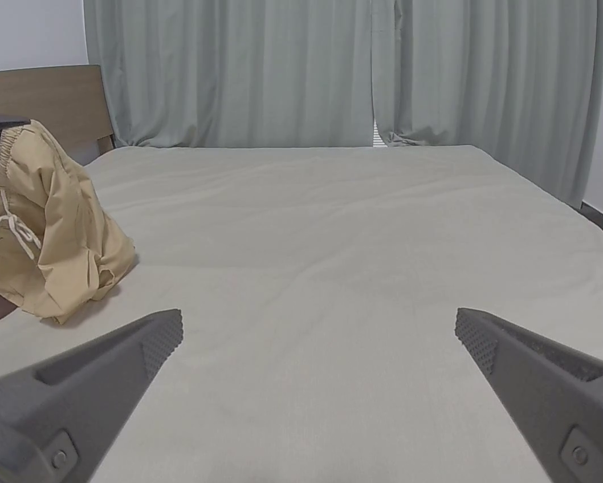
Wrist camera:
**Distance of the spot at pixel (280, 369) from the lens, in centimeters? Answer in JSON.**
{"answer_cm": 40.6}

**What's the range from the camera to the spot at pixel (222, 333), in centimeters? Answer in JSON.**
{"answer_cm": 46.4}

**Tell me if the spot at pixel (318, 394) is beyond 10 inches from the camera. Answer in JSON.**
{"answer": true}

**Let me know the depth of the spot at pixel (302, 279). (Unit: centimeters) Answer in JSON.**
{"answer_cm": 56.1}

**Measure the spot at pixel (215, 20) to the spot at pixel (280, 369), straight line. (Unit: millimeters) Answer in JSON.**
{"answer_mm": 1448}

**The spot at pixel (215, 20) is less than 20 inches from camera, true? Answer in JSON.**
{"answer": false}

